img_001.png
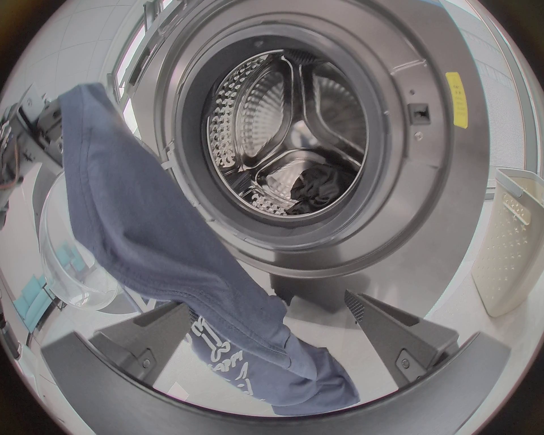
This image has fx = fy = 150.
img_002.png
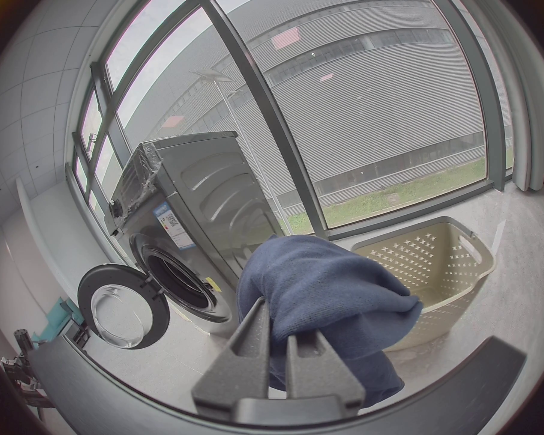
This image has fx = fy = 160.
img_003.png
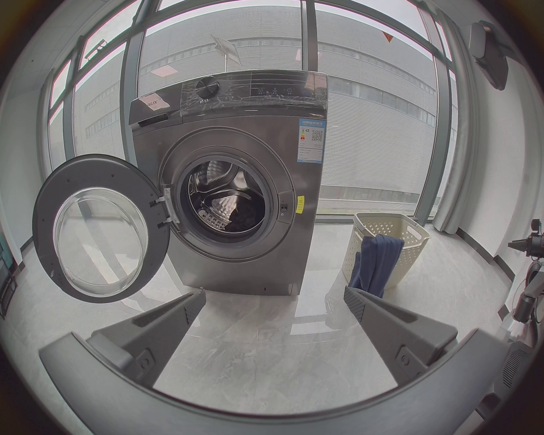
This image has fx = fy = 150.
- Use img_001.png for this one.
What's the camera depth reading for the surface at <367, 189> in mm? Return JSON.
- {"answer_mm": 140}
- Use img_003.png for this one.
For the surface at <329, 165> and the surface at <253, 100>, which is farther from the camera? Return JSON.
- {"answer": "surface at <329, 165>"}
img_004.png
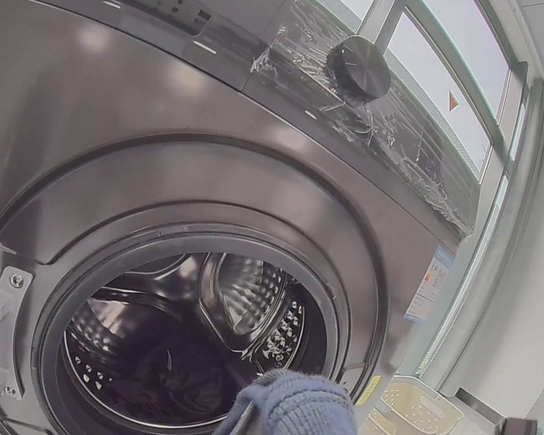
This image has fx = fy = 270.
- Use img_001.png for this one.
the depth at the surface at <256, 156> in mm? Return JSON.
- {"answer_mm": 504}
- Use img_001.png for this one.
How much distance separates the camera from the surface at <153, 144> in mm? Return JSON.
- {"answer_mm": 252}
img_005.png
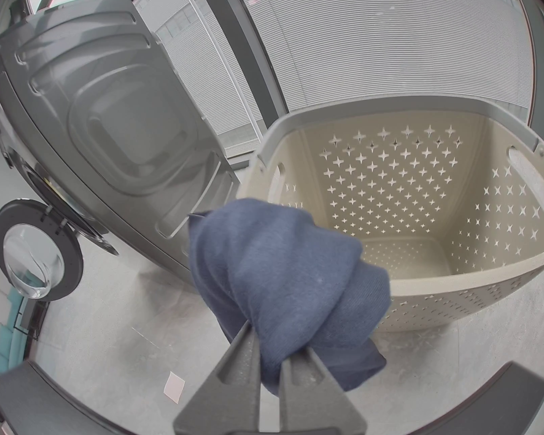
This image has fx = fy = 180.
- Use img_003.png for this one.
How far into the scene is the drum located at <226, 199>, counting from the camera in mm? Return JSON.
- {"answer_mm": 692}
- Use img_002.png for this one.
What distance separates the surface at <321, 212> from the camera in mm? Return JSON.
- {"answer_mm": 1021}
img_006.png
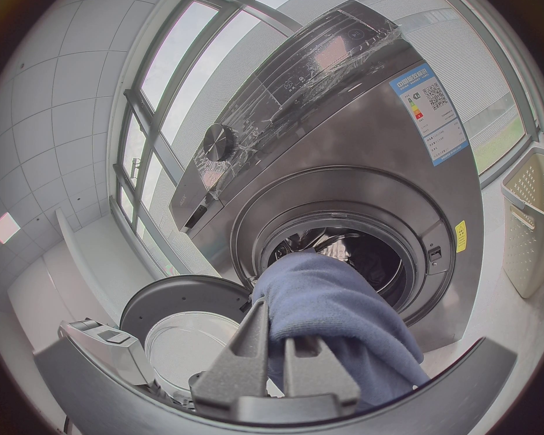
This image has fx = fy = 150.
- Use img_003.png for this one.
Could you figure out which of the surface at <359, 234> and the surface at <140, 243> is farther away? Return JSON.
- {"answer": "surface at <359, 234>"}
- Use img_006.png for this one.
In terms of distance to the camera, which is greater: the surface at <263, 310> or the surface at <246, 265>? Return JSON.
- {"answer": "surface at <246, 265>"}
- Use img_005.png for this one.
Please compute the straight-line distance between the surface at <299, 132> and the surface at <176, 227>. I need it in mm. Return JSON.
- {"answer_mm": 317}
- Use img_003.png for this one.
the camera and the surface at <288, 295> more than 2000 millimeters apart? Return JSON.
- {"answer": false}
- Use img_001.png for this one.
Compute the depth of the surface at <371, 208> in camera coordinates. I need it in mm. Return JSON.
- {"answer_mm": 148}
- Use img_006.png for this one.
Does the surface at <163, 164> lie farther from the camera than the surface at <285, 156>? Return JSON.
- {"answer": true}
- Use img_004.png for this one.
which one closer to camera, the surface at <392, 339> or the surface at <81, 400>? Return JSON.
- {"answer": "surface at <81, 400>"}
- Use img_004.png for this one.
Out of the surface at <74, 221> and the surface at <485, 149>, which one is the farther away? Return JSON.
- {"answer": "surface at <485, 149>"}
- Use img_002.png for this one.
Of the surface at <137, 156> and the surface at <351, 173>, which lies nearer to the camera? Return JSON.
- {"answer": "surface at <137, 156>"}
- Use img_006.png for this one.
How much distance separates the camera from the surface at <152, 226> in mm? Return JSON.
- {"answer_mm": 2223}
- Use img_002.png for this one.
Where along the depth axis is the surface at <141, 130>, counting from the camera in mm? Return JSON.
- {"answer_mm": 1086}
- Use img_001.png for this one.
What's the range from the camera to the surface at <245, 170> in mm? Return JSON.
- {"answer_mm": 547}
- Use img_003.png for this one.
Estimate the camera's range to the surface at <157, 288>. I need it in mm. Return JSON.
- {"answer_mm": 624}
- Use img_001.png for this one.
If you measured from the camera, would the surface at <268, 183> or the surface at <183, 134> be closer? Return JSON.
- {"answer": "surface at <183, 134>"}
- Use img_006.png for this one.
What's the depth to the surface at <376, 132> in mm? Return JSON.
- {"answer_mm": 135}
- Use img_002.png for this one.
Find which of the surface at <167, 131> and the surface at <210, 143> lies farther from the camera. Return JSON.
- {"answer": "surface at <167, 131>"}
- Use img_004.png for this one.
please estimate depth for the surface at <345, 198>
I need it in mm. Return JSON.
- {"answer_mm": 251}
